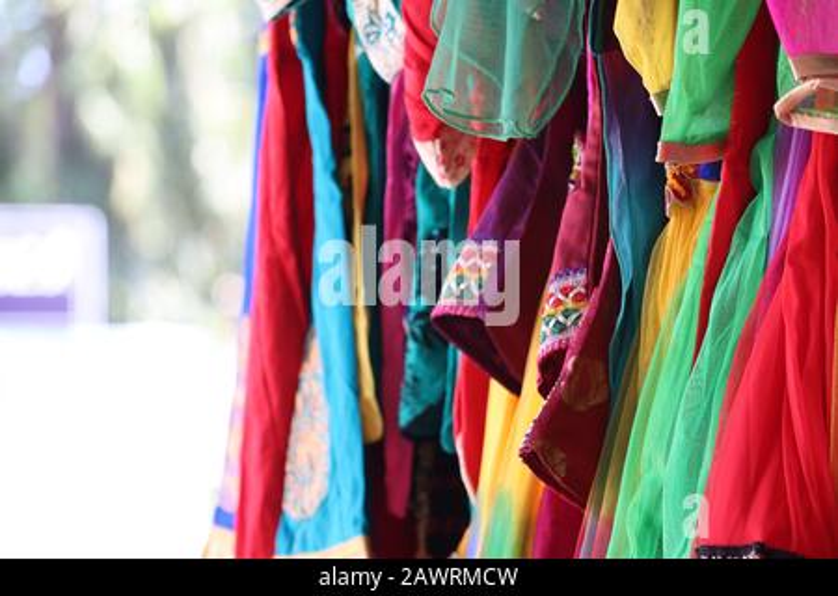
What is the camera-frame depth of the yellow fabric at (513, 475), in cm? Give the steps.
Edge pixels: (538, 326), (492, 558)
Physical size parallel to the image plane ~ 33.8 cm
Size in the image = sqrt((538 - 492)**2 + (558 - 326)**2) = 237 px
Focal length ~ 3630 px
Distance = focal length * physical size / size in the image = 3630 * 33.8 / 237 = 517.7 cm
